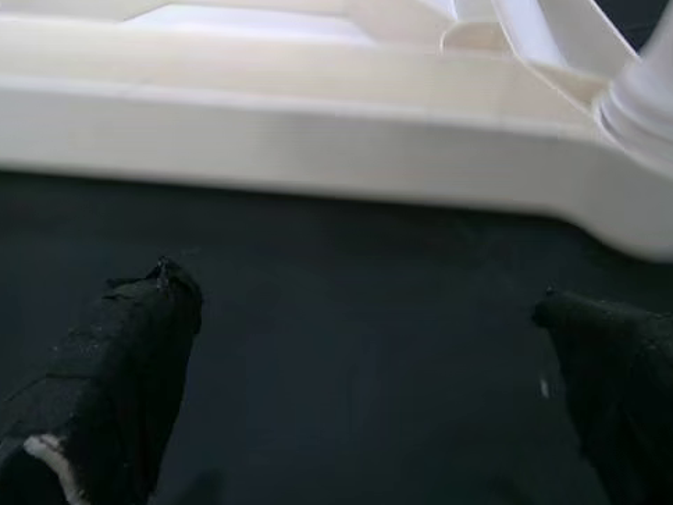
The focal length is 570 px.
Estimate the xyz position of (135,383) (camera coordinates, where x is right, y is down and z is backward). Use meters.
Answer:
(-0.025, 0.016, -0.071)

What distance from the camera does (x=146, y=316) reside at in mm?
76

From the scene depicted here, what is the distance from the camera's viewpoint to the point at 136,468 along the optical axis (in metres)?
0.072

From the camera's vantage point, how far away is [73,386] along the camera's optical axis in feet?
0.202

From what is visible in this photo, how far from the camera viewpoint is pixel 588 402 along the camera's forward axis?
0.087 meters

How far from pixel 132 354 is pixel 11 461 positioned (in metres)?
0.019

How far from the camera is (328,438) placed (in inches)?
4.43

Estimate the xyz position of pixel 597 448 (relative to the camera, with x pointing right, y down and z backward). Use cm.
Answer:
(3.9, 2.9, -8.5)

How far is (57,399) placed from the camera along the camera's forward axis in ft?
0.195

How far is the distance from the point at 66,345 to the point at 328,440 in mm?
60

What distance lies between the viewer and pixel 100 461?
0.065 metres

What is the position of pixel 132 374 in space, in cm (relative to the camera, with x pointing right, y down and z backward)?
(-2.5, 1.5, -7.0)

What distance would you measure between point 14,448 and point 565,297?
8.5 cm

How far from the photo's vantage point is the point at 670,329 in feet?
0.251

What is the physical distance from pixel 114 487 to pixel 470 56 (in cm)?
11.9

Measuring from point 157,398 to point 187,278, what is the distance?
2.3 cm

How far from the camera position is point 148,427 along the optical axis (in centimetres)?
7.6
